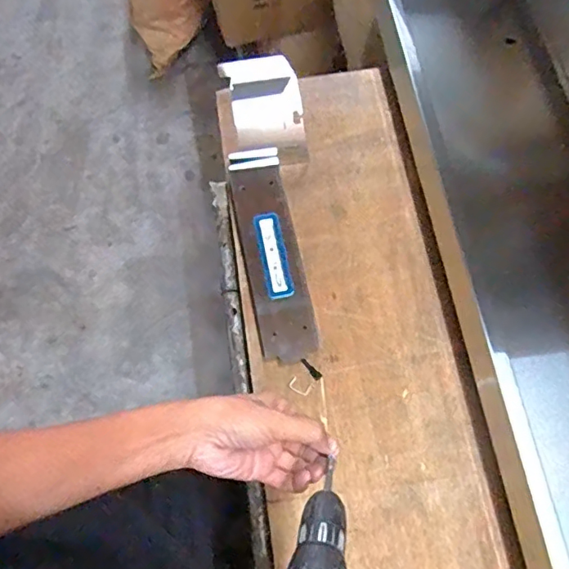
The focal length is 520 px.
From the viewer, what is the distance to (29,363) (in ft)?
4.656

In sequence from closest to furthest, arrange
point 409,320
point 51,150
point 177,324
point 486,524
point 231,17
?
1. point 486,524
2. point 409,320
3. point 231,17
4. point 177,324
5. point 51,150

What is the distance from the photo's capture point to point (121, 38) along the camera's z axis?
177.2 cm

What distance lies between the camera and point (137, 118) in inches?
66.26

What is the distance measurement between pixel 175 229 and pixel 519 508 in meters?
1.189

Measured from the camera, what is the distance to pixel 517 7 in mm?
862

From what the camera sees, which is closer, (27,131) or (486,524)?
(486,524)

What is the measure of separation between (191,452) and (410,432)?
0.304m

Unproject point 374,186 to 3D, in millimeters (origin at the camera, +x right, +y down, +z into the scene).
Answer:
(127, -138, 739)

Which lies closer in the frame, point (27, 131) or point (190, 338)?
point (190, 338)

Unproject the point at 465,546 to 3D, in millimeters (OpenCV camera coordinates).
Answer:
(204, 295, 588)

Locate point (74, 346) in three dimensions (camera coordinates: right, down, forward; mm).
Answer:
(-577, 170, 1435)

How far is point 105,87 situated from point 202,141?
41.8 centimetres

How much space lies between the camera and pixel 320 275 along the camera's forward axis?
697 mm

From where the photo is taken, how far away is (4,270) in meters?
1.545

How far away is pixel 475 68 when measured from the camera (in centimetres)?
90.2

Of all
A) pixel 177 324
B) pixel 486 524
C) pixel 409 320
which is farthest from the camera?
pixel 177 324

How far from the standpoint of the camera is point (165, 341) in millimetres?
1453

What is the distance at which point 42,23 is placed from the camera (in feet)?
5.947

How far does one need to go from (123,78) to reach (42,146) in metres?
0.348

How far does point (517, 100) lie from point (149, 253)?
3.373 ft

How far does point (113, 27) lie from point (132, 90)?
0.285 meters

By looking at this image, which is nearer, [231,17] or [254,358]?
[254,358]
